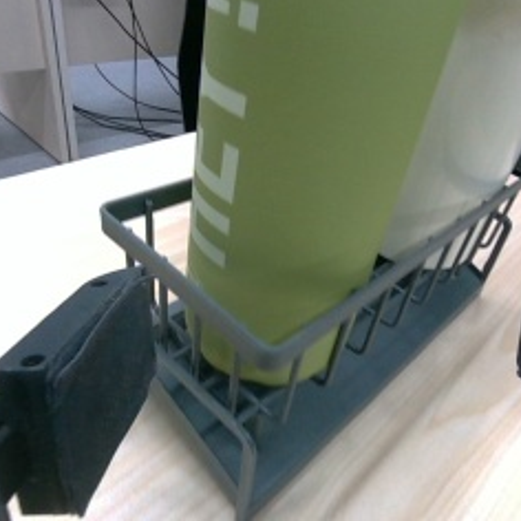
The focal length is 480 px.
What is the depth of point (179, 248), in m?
0.324
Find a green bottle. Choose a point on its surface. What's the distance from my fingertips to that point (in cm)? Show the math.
Where the fingertips would meet: pixel (341, 288), depth: about 11.4 cm
Green bottle: pixel (325, 60), depth: about 11.7 cm
Forward = object depth - fingertip depth = 11.7 - 11.4 = 0.3 cm
Right of the fingertips: about -0.3 cm
Down from the fingertips: about -5.5 cm
Distance = sqrt(forward^2 + right^2 + down^2) = sqrt(0.3^2 + (-0.3)^2 + (-5.5)^2) = 5.5 cm
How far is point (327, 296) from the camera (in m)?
0.161
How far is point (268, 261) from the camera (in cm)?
14.9
